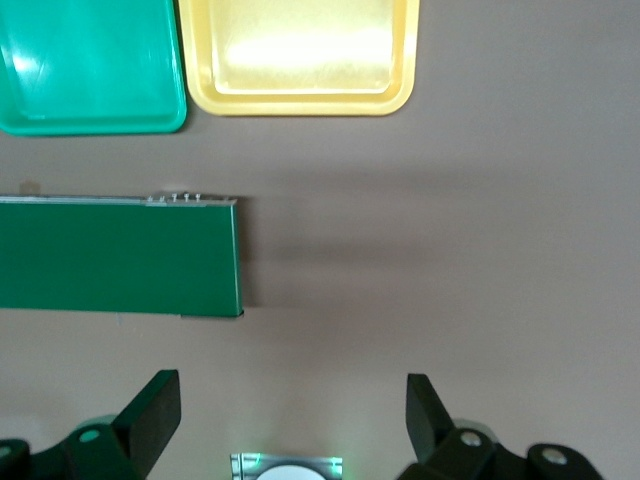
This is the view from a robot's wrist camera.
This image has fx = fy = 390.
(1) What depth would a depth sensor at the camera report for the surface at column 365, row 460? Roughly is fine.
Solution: 0.67 m
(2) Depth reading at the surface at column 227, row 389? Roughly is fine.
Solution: 0.63 m
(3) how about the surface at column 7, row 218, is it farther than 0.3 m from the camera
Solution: yes
